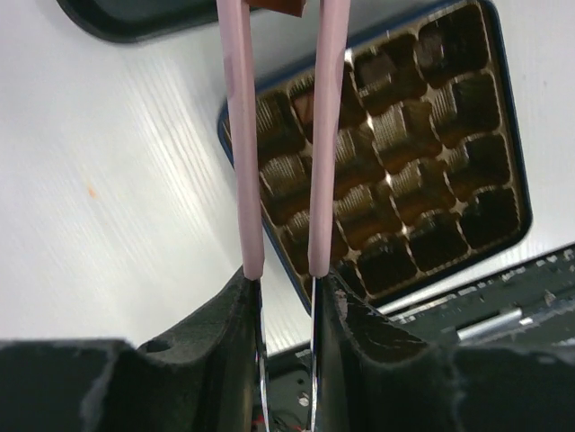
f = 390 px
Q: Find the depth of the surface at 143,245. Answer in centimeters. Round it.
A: Maybe 31 cm.
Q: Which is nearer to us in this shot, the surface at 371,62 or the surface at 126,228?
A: The surface at 371,62 is closer.
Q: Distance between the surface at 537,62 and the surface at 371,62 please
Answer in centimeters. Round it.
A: About 15 cm.
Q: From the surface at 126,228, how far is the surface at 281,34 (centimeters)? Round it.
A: My estimate is 19 cm.
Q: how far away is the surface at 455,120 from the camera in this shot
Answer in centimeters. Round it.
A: About 29 cm from the camera.
